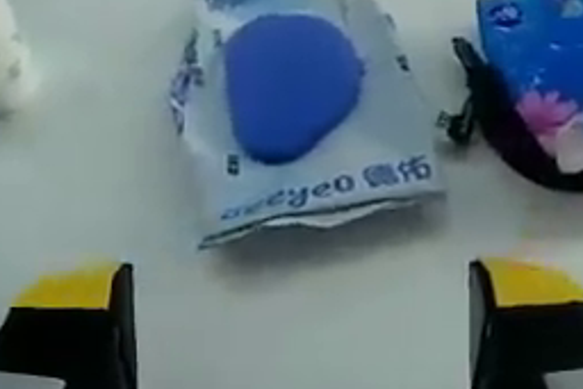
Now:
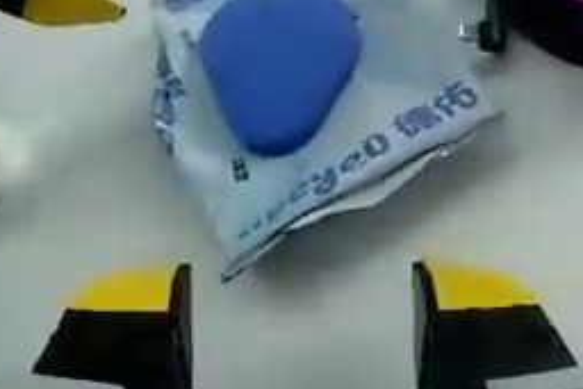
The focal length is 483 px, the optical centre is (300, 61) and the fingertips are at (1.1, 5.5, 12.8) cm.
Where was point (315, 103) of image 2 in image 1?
[306, 133]
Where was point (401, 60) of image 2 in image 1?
[384, 122]
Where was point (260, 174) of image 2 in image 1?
[248, 173]
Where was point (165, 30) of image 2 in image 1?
[199, 22]
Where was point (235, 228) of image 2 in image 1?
[218, 210]
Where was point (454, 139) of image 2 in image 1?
[402, 198]
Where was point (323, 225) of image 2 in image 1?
[287, 230]
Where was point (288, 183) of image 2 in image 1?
[268, 188]
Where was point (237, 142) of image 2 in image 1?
[236, 142]
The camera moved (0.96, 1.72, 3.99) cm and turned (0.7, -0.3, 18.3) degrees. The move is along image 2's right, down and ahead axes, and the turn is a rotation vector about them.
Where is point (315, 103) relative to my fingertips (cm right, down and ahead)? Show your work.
Same point in image 1: (306, 133)
Lens distortion: small
With the camera's turn undone = (306, 133) rotated by (-0.7, 0.3, -18.3) degrees = (332, 133)
Shift in y = 133 - 103 = 30 px
Pixels from centre = 133 - 61 = 72 px
Depth = (focal length * move down - pixels from centre * move ahead) / shift = (483 * 1.72 - 72 * 3.99) / 30 = (830.76 - 287.28) / 30 = 543.48 / 30 = 18.1 cm
Right of the camera = (x - centre x) * depth / focal length = (315 - 300) * 18.1 / 483 = 0.6 cm
Down from the camera = (y - centre y) * depth / focal length = (103 - 61) * 18.1 / 483 = 1.6 cm
Offset = (right, down, depth) - fingertips = (0.6, 1.6, 18.1) - (1.1, 5.5, 12.8) = (-0.5, -3.9, 5.3) cm
Is that point where the fingertips would close? no
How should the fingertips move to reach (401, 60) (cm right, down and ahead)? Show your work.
Same point in image 1: (384, 122)
Lens distortion: small
With the camera's turn undone = (384, 122) rotated by (-0.7, 0.3, -18.3) degrees = (403, 98)
Shift in y = 98 - 60 = 38 px
Pixels from centre = 98 - 61 = 37 px
Depth = (focal length * move down - pixels from centre * move ahead) / shift = (483 * 1.72 - 37 * 3.99) / 38 = (830.76 - 147.63) / 38 = 683.13 / 38 = 18.0 cm
Right of the camera = (x - centre x) * depth / focal length = (401 - 300) * 18.0 / 483 = 3.8 cm
Down from the camera = (y - centre y) * depth / focal length = (60 - 61) * 18.0 / 483 = 0.0 cm
Offset = (right, down, depth) - fingertips = (3.8, 0.0, 18.0) - (1.1, 5.5, 12.8) = (2.7, -5.5, 5.2) cm
Is that point where the fingertips would close? no
